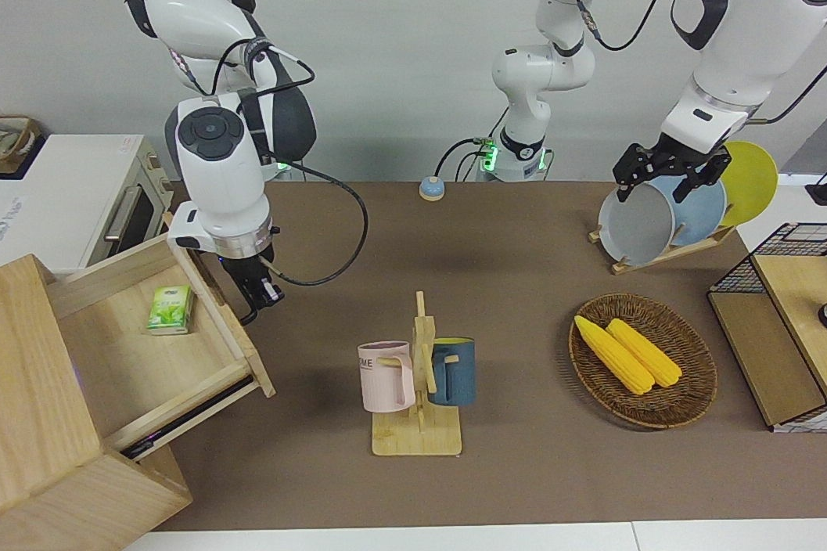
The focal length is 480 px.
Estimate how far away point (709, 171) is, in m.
0.734
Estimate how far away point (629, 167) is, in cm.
69.8
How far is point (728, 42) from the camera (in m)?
0.541
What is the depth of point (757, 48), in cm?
51.8
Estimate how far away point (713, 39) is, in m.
0.566
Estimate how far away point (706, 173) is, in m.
0.733
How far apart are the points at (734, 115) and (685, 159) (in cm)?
8.8
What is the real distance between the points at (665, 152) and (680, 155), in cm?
2.5
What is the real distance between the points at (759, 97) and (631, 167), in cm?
16.8
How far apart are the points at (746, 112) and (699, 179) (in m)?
0.158
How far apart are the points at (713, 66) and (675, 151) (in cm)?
12.0
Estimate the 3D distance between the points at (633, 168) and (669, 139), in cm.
5.9
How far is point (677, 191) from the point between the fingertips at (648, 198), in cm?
4.5
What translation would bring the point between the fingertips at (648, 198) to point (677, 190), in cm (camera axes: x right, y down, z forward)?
4.4, -1.2, -0.7
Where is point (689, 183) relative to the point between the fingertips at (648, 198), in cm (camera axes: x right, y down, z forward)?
4.6, -1.8, -3.4
